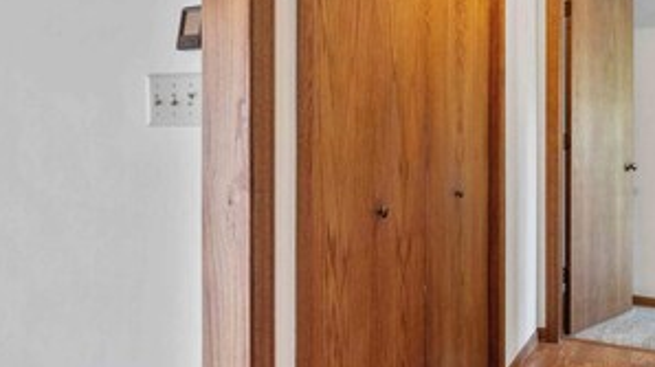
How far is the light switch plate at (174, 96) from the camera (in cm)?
141.6
